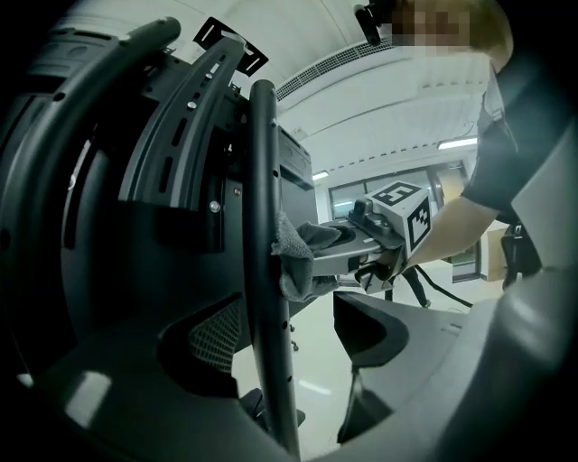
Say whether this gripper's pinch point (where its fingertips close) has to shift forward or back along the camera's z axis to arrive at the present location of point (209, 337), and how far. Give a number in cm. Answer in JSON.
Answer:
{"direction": "back", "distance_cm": 6.2}

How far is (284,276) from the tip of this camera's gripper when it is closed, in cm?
2.2

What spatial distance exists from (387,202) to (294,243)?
12.5 centimetres

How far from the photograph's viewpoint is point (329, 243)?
5.50 inches

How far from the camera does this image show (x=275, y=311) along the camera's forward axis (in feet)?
0.438

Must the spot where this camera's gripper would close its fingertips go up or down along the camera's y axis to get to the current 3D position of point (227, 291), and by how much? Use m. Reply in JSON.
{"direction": "down", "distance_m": 0.047}

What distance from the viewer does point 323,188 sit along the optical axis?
370.5cm

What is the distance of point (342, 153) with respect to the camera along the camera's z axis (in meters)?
2.564

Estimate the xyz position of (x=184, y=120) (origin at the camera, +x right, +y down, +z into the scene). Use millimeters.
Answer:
(-122, -127, 112)

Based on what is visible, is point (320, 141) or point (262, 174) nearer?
point (262, 174)

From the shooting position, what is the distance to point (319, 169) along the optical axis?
3224 mm

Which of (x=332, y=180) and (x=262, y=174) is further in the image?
(x=332, y=180)

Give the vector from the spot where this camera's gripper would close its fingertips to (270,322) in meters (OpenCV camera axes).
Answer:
(-0.028, 0.052, 0.024)

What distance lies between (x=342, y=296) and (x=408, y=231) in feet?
0.377

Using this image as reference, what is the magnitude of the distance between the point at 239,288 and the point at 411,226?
0.256 metres

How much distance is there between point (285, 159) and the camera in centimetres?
28.0

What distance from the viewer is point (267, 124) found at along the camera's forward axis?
0.169 meters

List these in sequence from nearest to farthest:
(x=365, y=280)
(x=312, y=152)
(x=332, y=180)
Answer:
(x=365, y=280)
(x=312, y=152)
(x=332, y=180)

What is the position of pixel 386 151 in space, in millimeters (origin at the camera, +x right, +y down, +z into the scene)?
(2131, -1669, 2357)

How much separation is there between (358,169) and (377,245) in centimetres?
363.4

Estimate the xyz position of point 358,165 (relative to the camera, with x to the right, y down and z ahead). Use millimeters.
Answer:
(1697, -1528, 2966)

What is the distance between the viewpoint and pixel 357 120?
1.462 metres

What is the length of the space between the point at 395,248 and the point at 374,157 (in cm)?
354.9

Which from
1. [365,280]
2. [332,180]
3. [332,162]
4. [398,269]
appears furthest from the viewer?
[332,180]

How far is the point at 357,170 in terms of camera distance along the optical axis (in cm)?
306.4

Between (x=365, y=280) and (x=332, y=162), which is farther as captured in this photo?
(x=332, y=162)

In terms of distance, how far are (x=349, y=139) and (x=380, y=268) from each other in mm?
2735
